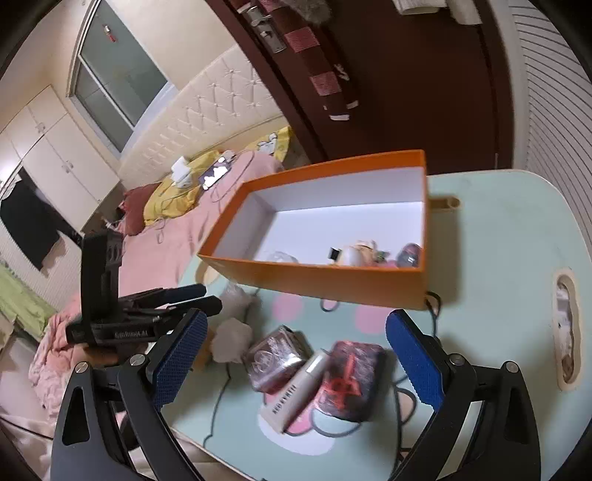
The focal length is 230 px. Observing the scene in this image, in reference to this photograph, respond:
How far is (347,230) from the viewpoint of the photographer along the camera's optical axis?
253 mm

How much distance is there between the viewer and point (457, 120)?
0.499m

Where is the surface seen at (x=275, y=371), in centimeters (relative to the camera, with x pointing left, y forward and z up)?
(1.5, 17.1, -10.4)

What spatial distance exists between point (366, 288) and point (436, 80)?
687 mm

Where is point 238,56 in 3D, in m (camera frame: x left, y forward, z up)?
(0.197, 0.573, 0.674)

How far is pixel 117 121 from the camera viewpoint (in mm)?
1110

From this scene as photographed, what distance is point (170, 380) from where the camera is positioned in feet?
0.220

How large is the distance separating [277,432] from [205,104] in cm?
108.1

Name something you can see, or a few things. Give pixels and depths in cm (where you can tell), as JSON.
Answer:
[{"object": "cream tube", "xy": [296, 390], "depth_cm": 15.5}, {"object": "dark card pack", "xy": [276, 357], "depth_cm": 17.8}, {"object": "red-and-black wrapped block", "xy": [352, 377], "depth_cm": 13.3}, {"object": "thin dark cable", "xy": [218, 400]}, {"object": "dark brown door", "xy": [407, 74], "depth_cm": 45.8}]

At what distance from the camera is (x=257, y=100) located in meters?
0.725

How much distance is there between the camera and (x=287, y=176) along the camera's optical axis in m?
0.271

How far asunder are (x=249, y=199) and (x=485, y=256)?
30.4 centimetres

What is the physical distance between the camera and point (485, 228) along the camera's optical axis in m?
0.165

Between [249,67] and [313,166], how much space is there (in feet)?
2.221

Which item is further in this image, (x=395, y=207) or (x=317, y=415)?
(x=395, y=207)

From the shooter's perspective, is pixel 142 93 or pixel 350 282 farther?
pixel 142 93

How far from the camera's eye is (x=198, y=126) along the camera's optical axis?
91.8cm

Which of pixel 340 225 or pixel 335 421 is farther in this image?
pixel 340 225
